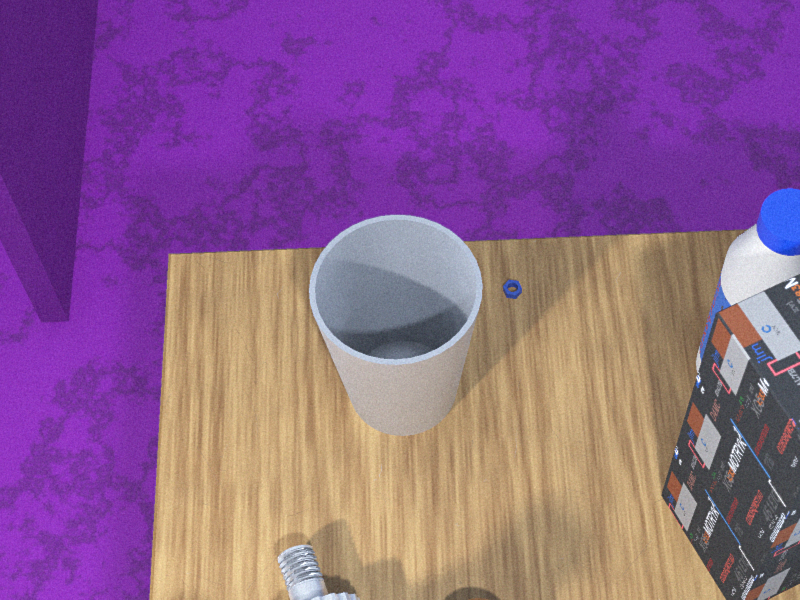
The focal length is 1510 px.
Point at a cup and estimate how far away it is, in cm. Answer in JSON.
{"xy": [397, 315], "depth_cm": 84.8}
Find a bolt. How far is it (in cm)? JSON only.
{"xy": [306, 575], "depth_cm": 77.0}
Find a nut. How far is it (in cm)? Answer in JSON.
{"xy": [514, 285], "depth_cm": 88.5}
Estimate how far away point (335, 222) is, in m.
2.001
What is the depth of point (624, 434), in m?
0.838
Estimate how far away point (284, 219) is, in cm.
200.6
